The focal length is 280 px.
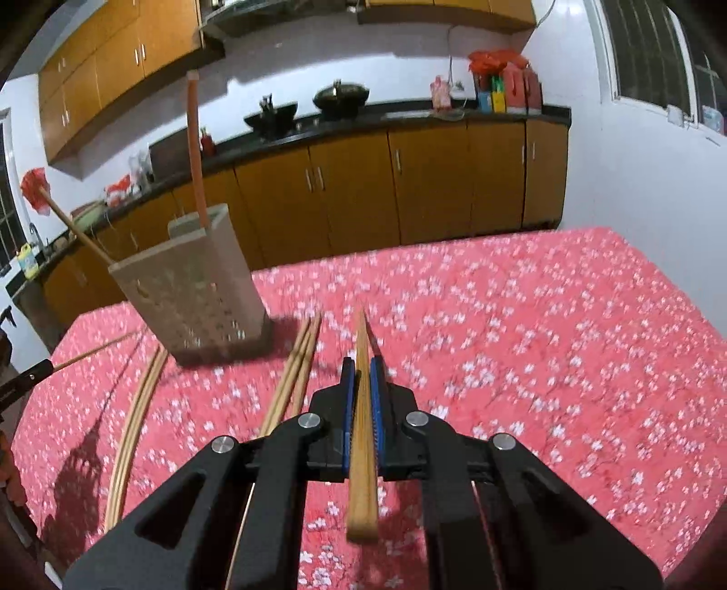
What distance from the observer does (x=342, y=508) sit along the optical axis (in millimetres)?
144

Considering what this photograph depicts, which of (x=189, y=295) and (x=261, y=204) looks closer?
(x=189, y=295)

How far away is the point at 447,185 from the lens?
1.330m

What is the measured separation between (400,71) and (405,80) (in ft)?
0.234

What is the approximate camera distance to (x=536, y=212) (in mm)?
1461

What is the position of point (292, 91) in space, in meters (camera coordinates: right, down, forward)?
(-0.441, -1.276, 1.385)

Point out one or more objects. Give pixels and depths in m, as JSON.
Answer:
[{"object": "darker wooden chopstick", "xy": [362, 427], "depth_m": 0.077}, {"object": "tablecloth", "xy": [545, 345], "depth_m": 0.220}]

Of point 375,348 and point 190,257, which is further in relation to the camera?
point 375,348

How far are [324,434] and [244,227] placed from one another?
1.447 meters

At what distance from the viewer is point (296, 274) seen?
0.382 metres

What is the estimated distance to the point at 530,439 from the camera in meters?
0.156

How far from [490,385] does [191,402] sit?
276mm

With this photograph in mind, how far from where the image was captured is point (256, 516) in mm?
40

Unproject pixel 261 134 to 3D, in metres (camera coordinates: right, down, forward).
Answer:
(-0.564, -0.888, 1.293)

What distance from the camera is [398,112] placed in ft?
4.996

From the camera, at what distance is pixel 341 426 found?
7.3 centimetres

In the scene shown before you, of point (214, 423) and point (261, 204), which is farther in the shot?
point (261, 204)

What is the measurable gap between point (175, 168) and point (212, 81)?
2.139ft
